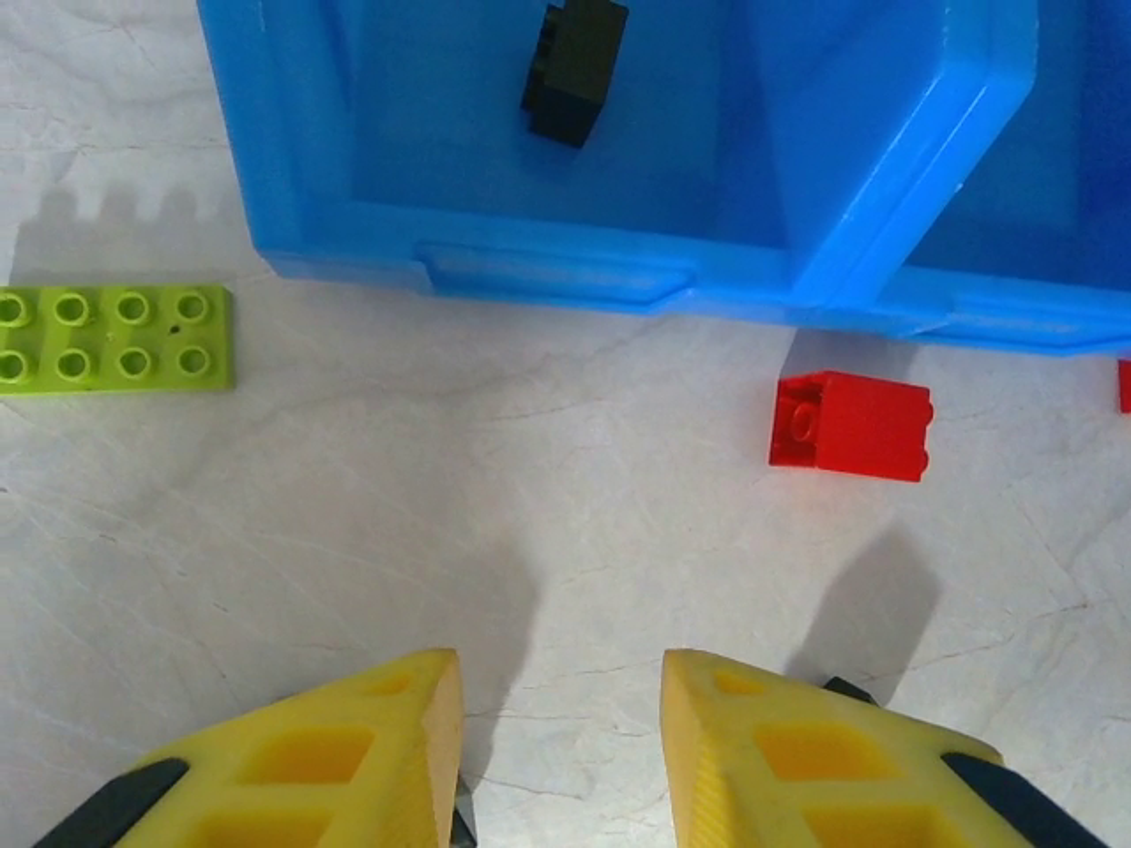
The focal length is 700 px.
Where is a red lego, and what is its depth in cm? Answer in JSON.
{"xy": [852, 426], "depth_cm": 22.0}
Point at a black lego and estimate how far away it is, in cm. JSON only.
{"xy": [575, 73], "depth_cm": 20.6}
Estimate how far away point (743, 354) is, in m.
0.25
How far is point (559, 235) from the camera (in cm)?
18.0
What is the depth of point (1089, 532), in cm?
27.2
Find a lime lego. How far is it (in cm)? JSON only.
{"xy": [115, 338], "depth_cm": 20.1}
